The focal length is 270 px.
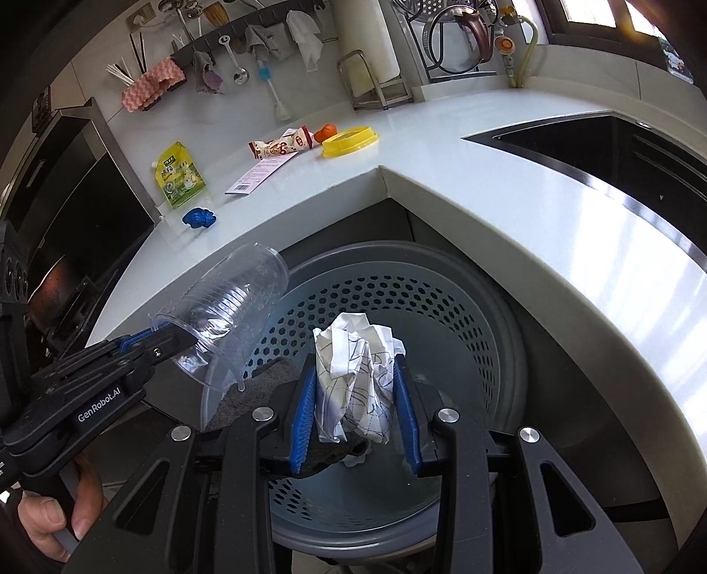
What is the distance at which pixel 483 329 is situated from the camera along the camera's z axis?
19.3 cm

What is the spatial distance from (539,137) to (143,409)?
0.737 m

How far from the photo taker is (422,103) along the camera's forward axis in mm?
463

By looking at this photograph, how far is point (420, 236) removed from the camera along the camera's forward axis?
0.978 feet

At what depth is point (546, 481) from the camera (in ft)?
0.157

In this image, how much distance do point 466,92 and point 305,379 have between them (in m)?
0.697

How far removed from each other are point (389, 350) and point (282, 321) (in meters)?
0.211

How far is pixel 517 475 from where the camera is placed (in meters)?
0.053

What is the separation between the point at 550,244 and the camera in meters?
0.104

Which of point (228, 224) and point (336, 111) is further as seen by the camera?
point (336, 111)

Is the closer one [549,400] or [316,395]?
[316,395]

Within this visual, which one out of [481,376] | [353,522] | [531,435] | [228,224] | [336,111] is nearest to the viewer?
[531,435]

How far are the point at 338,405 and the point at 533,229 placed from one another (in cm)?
12.5

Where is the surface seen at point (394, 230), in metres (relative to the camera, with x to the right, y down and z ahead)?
(0.045, -0.080, 0.299)

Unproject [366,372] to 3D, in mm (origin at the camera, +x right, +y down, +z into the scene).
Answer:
(5, 27, 102)

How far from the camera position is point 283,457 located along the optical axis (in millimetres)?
63

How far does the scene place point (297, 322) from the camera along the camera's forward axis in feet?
1.010
